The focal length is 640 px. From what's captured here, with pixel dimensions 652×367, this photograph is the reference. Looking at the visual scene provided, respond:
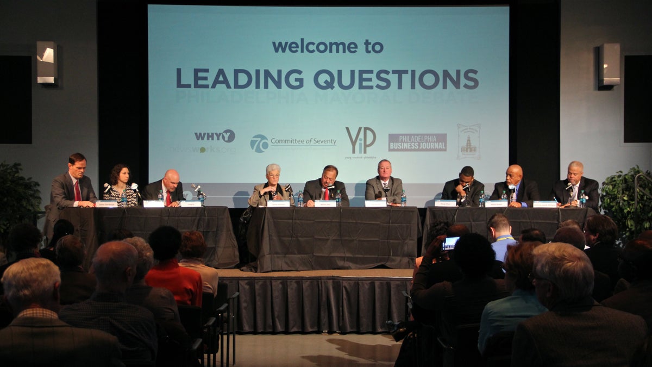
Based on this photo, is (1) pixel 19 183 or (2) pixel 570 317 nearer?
(2) pixel 570 317

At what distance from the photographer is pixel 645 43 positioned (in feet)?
25.6

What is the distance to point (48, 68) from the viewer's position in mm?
7496

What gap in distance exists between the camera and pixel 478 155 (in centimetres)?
752

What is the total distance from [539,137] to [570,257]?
6.27 metres

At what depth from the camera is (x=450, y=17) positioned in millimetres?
7473

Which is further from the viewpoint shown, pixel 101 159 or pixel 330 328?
pixel 101 159

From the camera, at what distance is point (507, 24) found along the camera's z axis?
24.6 ft

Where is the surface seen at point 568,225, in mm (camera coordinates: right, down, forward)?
(1375, 237, 3625)

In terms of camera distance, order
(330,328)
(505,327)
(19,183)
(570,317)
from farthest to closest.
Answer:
(19,183)
(330,328)
(505,327)
(570,317)

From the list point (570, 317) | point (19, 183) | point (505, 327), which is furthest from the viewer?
point (19, 183)

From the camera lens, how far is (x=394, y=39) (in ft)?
24.5

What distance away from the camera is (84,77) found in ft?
25.2

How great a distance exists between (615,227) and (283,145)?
4394 millimetres

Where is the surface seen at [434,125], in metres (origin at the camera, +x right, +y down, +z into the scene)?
(1.28, -0.68, 7.52)

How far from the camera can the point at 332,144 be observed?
748 cm

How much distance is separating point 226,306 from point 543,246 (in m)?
2.14

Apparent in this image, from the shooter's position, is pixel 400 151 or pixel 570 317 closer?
pixel 570 317

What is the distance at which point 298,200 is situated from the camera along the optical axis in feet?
20.1

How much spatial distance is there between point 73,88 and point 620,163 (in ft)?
22.0

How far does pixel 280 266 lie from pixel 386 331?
1.05 meters

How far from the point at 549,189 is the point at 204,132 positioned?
13.6 feet

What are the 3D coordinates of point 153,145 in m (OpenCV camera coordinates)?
(-2.00, -0.44, 7.43)
